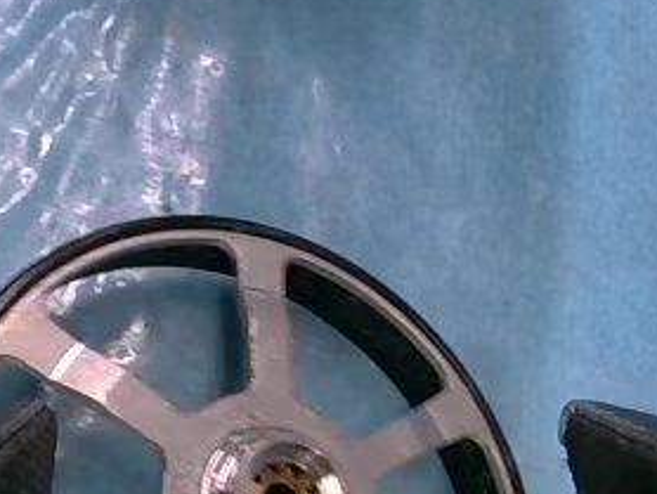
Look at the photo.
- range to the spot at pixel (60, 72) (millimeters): 147
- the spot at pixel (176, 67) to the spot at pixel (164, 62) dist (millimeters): 2
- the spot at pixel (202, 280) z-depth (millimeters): 143
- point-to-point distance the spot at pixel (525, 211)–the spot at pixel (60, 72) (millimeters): 83
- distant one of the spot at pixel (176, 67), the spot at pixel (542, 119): spot at pixel (542, 119)
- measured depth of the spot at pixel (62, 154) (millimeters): 143
